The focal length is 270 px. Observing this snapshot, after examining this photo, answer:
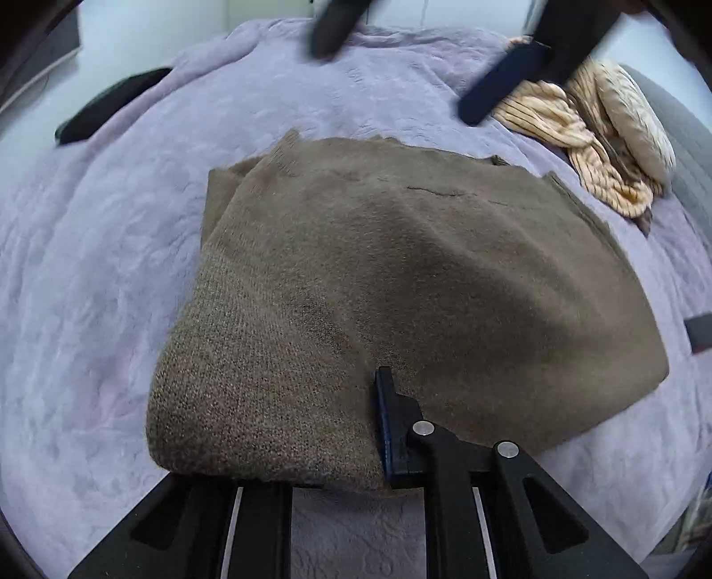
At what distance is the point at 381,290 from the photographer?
13.3 centimetres

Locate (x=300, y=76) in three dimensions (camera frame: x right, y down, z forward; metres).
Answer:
(-0.091, -0.356, 0.317)

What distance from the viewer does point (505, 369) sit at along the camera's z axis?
0.398ft

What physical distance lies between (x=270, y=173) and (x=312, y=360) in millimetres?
139

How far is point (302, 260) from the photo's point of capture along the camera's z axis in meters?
0.132

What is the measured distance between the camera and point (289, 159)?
184 mm

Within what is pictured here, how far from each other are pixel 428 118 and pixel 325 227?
25.0 centimetres

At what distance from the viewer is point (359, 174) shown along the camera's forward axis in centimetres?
18.0

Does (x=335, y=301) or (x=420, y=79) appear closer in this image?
(x=335, y=301)

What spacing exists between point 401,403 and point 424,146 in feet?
0.807

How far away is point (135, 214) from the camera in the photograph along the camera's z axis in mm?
155

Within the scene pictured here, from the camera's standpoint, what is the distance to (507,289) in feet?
0.439

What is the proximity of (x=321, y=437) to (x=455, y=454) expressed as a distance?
3.9cm

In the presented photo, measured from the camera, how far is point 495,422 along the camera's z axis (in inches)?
4.29

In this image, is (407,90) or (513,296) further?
(407,90)

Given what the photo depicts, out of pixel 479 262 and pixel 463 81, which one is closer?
pixel 479 262

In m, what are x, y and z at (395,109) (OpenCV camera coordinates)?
(0.046, -0.239, 0.276)
